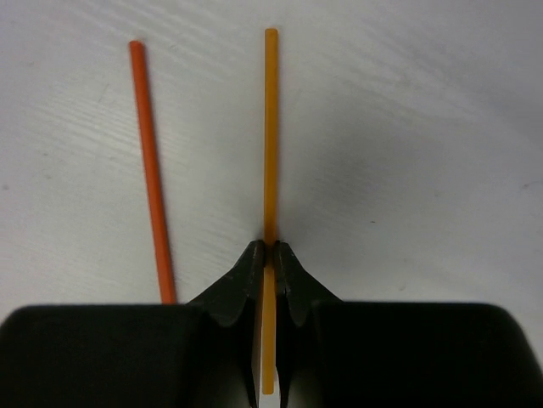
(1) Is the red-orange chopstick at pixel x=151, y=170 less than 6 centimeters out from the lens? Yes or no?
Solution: no
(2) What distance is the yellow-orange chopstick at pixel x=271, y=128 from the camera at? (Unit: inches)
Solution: It's roughly 4.9 inches from the lens.
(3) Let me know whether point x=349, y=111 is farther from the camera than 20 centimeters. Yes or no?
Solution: no
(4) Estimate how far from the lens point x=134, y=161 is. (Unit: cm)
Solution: 13.2 centimeters or so.
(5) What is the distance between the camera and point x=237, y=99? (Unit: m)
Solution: Its depth is about 0.120 meters.
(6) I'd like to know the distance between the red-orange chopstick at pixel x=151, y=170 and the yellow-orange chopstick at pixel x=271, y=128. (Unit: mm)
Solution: Best guess: 50 millimeters.
